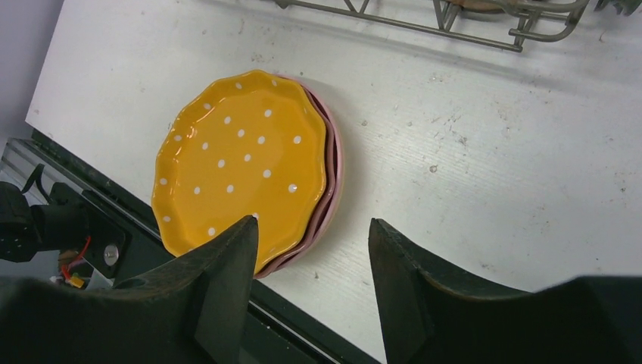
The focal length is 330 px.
1. Is the point at (402, 220) more distant from the camera than 30 inches? Return a boolean.
False
2. Between the point at (19, 93) and the point at (609, 159), how far is it in inches? Leave out the unit.
34
3. Which of the point at (294, 41) or the point at (609, 159) is the shorter distance from the camera?
point at (609, 159)
